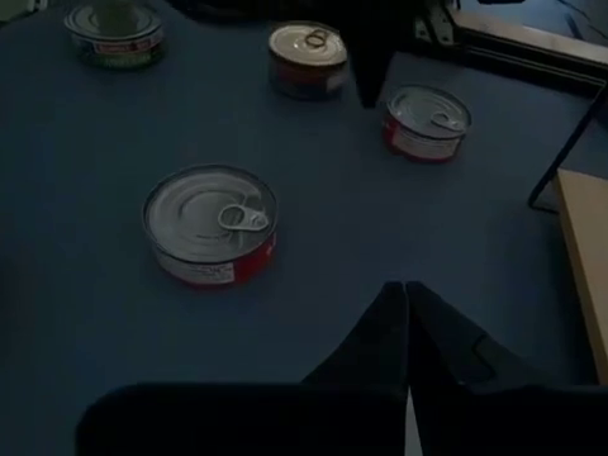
- Determine the physical width of the red-labelled tin. Round it.
- 0.08 m.
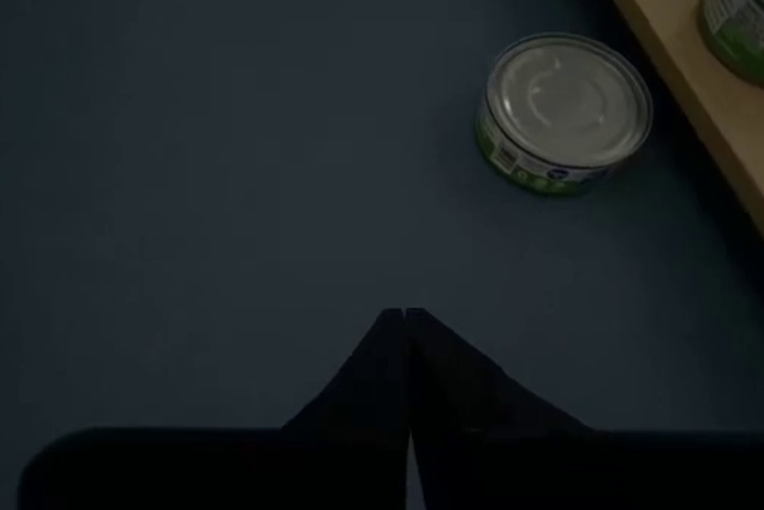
- Determine the physical width of the silver-lidded can. Round it.
- 0.08 m.
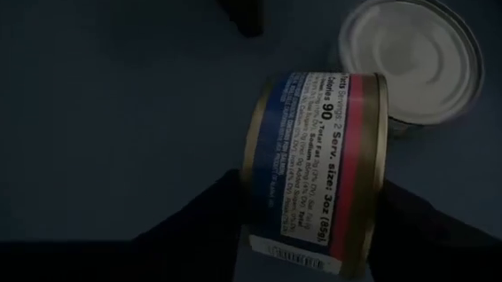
- Determine the physical width of the can. Round it.
- 0.04 m.
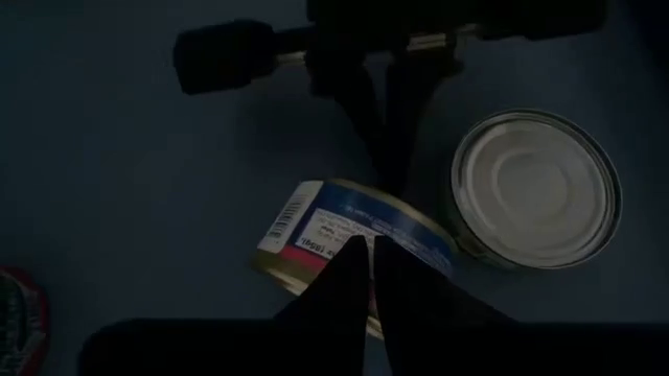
- Determine the physical width of the upright can. Round it.
- 0.09 m.
